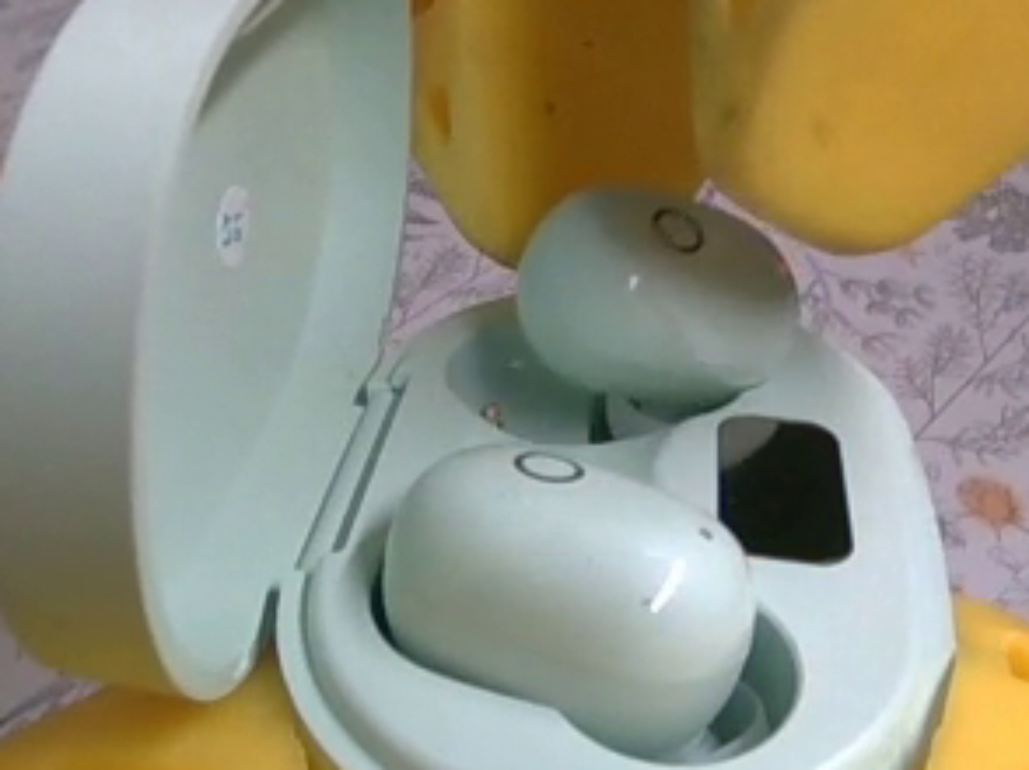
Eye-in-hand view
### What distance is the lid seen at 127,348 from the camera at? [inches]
It's roughly 2.2 inches from the lens.

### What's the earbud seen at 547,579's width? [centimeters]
I'd say 1.3 centimeters.

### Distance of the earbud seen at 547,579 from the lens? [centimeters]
7.1 centimeters.

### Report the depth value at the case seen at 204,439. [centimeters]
Approximately 8.4 centimeters.

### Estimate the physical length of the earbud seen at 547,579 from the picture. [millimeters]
Roughly 20 millimeters at its longest.

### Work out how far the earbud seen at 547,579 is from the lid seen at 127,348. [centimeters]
Looks like 2.6 centimeters.

